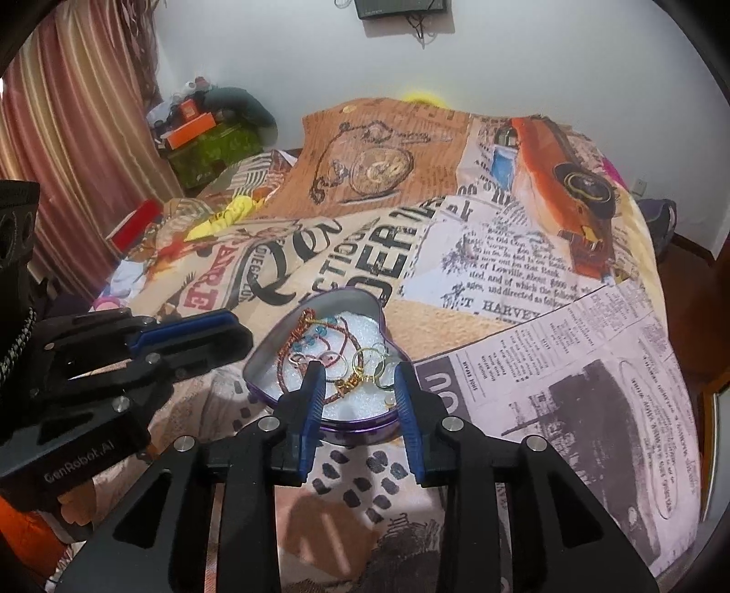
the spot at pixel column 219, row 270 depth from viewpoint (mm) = 293
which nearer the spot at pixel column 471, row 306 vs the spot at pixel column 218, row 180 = spot at pixel column 471, row 306
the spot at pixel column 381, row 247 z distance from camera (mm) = 260
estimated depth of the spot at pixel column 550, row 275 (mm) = 202
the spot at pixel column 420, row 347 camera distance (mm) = 192
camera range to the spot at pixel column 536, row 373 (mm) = 154
